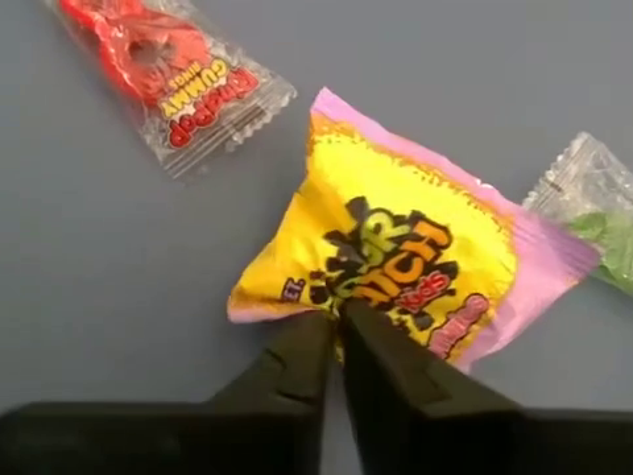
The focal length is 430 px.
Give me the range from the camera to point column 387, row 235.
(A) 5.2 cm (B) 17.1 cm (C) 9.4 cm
C
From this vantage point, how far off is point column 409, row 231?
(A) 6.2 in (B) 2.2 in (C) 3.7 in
C
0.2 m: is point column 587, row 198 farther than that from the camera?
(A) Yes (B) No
B
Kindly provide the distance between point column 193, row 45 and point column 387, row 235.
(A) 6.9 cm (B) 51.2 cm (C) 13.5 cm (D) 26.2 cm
A
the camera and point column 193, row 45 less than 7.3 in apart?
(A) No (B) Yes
B
